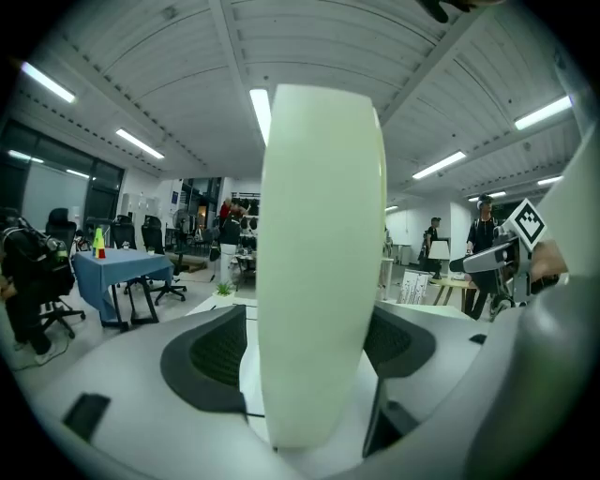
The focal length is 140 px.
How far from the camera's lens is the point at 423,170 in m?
2.120

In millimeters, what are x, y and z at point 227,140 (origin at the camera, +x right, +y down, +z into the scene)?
(-1498, -1926, 2325)

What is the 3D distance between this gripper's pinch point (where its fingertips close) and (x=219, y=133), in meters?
3.215

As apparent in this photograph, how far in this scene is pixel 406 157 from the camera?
2.425 m

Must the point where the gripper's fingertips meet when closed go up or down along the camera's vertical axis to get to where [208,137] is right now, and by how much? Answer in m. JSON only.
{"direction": "up", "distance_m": 2.011}

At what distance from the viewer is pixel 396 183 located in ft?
12.172

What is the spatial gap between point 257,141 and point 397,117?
2.356 m

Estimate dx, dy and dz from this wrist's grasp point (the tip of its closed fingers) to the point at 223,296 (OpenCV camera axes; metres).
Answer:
(-0.240, 0.126, 0.258)

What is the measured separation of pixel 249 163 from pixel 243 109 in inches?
69.27

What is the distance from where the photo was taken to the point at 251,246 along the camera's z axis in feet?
9.713

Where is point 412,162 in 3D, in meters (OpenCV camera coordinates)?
(2.511, -1.671, 2.517)

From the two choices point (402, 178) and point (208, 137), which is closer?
point (208, 137)

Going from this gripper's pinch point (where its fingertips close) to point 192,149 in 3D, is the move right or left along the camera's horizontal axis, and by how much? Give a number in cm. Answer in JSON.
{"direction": "left", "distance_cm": 251.4}

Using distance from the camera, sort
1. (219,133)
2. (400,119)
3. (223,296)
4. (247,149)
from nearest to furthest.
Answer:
(223,296)
(400,119)
(219,133)
(247,149)

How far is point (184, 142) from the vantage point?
7.043 feet

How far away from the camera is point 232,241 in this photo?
2.351 m

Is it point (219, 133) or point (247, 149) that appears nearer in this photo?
point (219, 133)

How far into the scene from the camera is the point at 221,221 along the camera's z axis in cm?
225.8

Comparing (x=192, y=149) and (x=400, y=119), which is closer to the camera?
(x=400, y=119)

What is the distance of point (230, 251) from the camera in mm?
2233

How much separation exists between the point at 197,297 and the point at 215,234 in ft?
3.488

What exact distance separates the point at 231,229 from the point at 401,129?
3.366 m

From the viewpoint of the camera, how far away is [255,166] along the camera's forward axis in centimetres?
345.5

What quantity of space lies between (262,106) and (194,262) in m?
3.649

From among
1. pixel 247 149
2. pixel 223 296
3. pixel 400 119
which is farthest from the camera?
pixel 247 149

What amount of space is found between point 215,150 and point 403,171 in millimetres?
4563

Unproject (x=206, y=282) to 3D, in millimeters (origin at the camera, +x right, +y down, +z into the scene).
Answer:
(-1864, 911, 2391)
